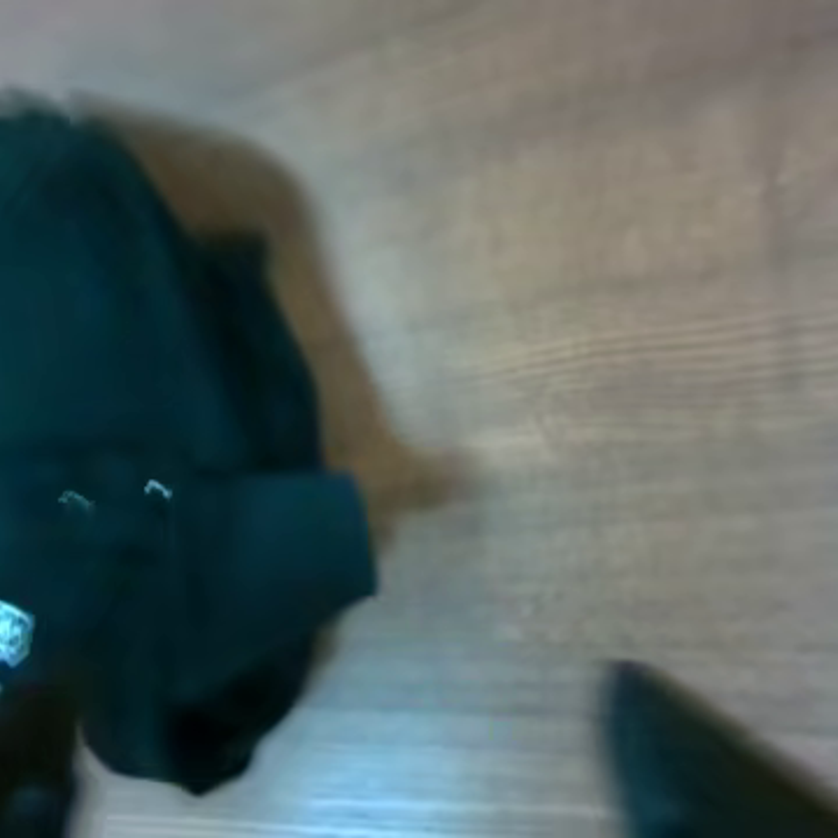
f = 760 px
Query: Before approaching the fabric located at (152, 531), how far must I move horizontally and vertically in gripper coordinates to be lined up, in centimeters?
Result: 6.7 to the left, then 6.3 down
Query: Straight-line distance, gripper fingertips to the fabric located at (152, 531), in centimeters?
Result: 16.1
